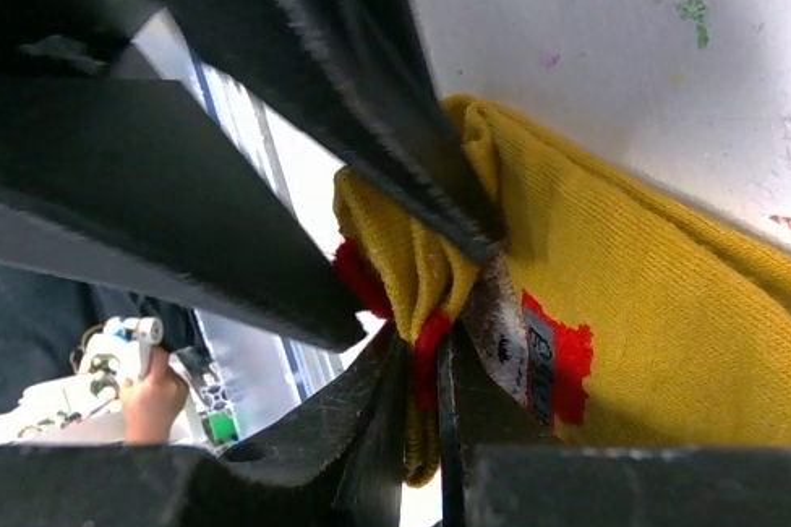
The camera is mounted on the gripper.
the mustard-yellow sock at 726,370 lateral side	right
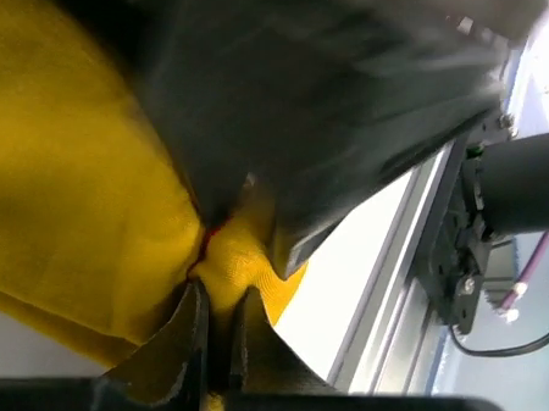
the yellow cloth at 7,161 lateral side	left
